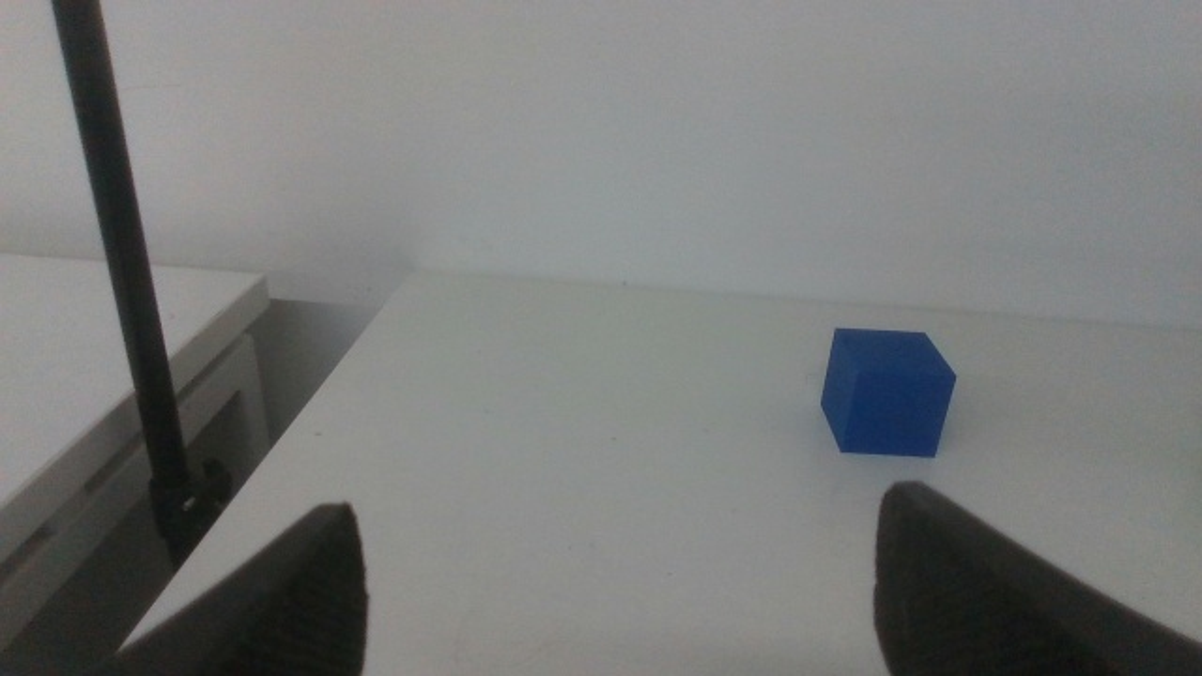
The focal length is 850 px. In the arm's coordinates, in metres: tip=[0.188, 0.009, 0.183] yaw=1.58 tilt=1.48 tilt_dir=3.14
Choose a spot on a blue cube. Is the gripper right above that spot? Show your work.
Blue cube: pixel (887, 393)
Where the gripper would land: below the image
Error right in the image ≈ 0.156 m
Error up in the image ≈ 0.293 m
Image right, in the arm's axes = (cos(yaw), sin(yaw)) = (cos(1.58), sin(1.58)) = (-0.009, 1.000)
Image up, in the arm's axes = (-sin(yaw), cos(yaw)) = (-1.000, -0.009)
Move = error right · image right + error up · image up = 0.156 · (-0.009, 1.000) + 0.293 · (-1.000, -0.009) = (-0.294, 0.153) m
Goal = tip + move = (0.188, 0.009) + (-0.294, 0.153) = (-0.106, 0.162) m
Length of the move = √((-0.294)² + 0.153²) = 0.331 m
Lined up (within 0.02 m)? 0.331 ≥ 0.02, so no
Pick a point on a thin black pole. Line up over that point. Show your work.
Thin black pole: pixel (130, 282)
Where the gripper would land: below the image
Error right in the image ≈ -0.239 m
Error up in the image ≈ 0.317 m
Image right, in the arm's axes = (cos(yaw), sin(yaw)) = (cos(1.58), sin(1.58)) = (-0.009, 1.000)
Image up, in the arm's axes = (-sin(yaw), cos(yaw)) = (-1.000, -0.009)
Move = error right · image right + error up · image up = -0.239 · (-0.009, 1.000) + 0.317 · (-1.000, -0.009) = (-0.315, -0.242) m
Goal = tip + move = (0.188, 0.009) + (-0.315, -0.242) = (-0.127, -0.233) m
Length of the move = √((-0.315)² + (-0.242)²) = 0.397 m
Already lined up (within 0.02 m)? 0.397 ≥ 0.02, so no
